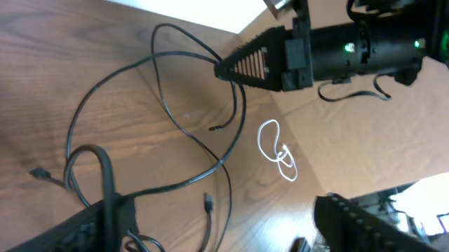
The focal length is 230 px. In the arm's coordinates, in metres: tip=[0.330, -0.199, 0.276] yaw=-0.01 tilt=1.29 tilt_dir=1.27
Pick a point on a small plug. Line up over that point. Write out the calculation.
Small plug: at (208, 197)
Spot straight below the gripper: below the picture
Offset right in the picture: about 0.225 m
Offset up in the picture: about 0.158 m
Picture right, in the arm's axes = (cos(yaw), sin(yaw)) = (cos(-0.01), sin(-0.01)) = (1.000, -0.010)
Picture up, in the arm's axes = (-sin(yaw), cos(yaw)) = (0.010, 1.000)
Move = offset right * picture right + offset up * picture up = 0.225 * (1.000, -0.010) + 0.158 * (0.010, 1.000) = (0.227, 0.156) m
New position = tip + move = (0.330, -0.199) + (0.227, 0.156) = (0.557, -0.043) m
Length of the move = sqrt(0.227^2 + 0.156^2) = 0.275 m
Already lined up (within 0.02 m)? 0.275 >= 0.02, so no
